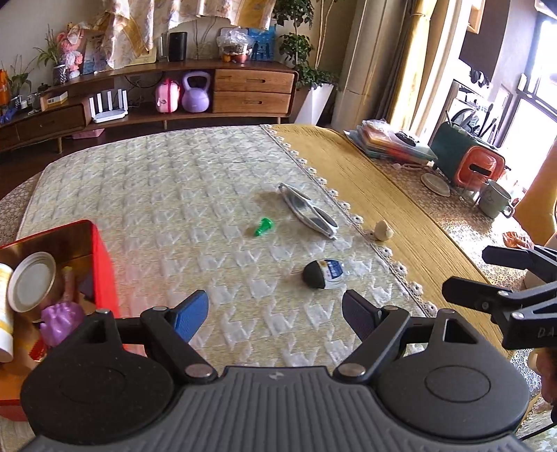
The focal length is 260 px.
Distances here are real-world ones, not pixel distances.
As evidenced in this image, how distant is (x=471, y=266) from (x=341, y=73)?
1.751 m

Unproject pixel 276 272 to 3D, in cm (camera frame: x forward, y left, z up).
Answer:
(29.7, -0.1, -4.6)

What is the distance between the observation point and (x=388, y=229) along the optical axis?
0.347 meters

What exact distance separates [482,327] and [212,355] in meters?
0.354

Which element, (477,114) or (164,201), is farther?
(477,114)

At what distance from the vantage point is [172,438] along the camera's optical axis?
3.6 cm

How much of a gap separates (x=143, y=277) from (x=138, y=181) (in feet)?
0.644

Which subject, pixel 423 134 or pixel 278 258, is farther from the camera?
pixel 423 134

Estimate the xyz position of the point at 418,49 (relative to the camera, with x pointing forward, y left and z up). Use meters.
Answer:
(1.168, -0.910, 1.164)

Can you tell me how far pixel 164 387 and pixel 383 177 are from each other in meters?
0.555

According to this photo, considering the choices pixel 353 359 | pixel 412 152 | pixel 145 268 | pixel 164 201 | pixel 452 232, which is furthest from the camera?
pixel 412 152

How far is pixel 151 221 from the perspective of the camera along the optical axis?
324mm

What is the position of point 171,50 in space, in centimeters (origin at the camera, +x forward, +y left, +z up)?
(130.1, 67.8, 118.7)

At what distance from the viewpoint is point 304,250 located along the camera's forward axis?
1.073 feet

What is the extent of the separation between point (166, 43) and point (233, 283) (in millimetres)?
1766

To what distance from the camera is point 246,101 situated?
148.9 cm

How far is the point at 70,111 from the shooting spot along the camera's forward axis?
3.613 feet

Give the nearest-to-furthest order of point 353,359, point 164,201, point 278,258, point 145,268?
point 353,359 < point 145,268 < point 278,258 < point 164,201

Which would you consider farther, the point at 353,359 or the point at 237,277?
the point at 237,277

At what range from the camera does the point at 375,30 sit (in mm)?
1231

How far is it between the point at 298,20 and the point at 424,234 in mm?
1667

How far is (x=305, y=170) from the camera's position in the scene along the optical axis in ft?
1.549

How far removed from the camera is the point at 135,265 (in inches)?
10.66
